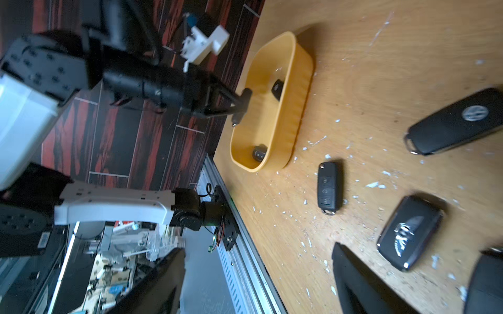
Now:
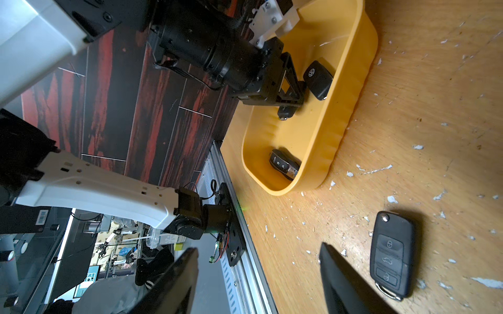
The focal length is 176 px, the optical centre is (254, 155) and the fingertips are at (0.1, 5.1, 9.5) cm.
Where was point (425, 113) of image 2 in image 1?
[339, 100]
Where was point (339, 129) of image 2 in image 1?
[294, 121]
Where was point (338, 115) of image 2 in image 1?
[292, 111]
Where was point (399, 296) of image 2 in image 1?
[333, 211]
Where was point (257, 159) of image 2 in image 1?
[243, 155]
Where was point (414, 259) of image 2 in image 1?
[338, 185]
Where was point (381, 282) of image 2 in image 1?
[323, 206]
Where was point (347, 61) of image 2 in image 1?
[291, 75]
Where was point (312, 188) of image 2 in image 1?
[282, 166]
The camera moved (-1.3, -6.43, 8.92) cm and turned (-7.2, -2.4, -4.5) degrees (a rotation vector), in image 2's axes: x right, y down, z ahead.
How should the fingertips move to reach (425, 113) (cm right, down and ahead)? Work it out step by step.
Match in image 1: (339, 100)
Lens distortion: small
Corrected for the turn = (339, 100) rotated by (7.2, 2.4, 4.5) degrees = (358, 81)
Parallax in x = 358 - 425 = -67 px
Pixels from centre = 358 - 254 = 104 px
Depth = (focal length * move right - pixels from centre * move ahead) / parallax = (176 * (-1.3) - 104 * 8.92) / (-67) = (-228.8 - 927.68) / (-67) = -1156.48 / (-67) = 17.3 cm
Right of the camera ≈ 16.8 cm
Down from the camera ≈ -3.9 cm
From the fingertips = (right, down, depth) - fingertips = (16.8, -3.9, 17.3) - (0.1, 5.1, 9.5) = (16.7, -9.0, 7.8) cm
Between the fingers? no
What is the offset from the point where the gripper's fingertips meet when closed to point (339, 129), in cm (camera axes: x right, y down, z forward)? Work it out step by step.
Match in image 1: (294, 121)
Lens distortion: small
Corrected for the turn = (294, 121) rotated by (7.2, 2.4, 4.5) degrees = (307, 101)
Parallax in x = 307 - 339 = -32 px
Pixels from centre = 307 - 254 = 53 px
Depth = (focal length * move right - pixels from centre * move ahead) / parallax = (176 * (-1.3) - 53 * 8.92) / (-32) = (-228.8 - 472.76) / (-32) = -701.56 / (-32) = 21.9 cm
Right of the camera ≈ 10.5 cm
Down from the camera ≈ -3.1 cm
From the fingertips = (right, down, depth) - fingertips = (10.5, -3.1, 21.9) - (0.1, 5.1, 9.5) = (10.4, -8.2, 12.4) cm
Between the fingers? no
